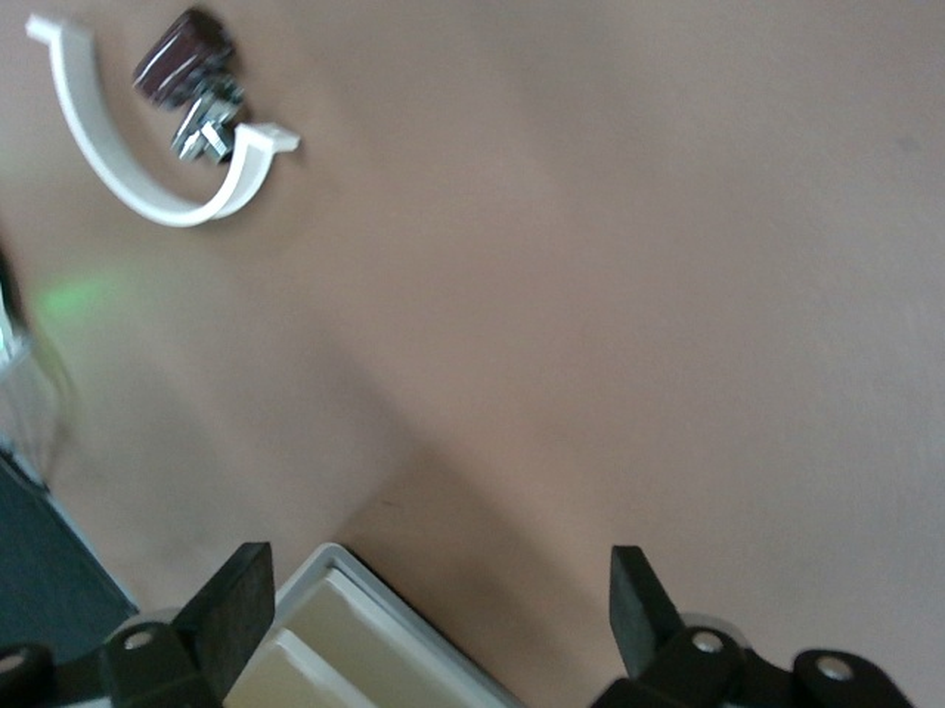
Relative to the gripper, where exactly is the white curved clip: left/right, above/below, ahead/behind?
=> left by 25.1 centimeters / up by 24.7 centimeters / forward by 22.2 centimeters
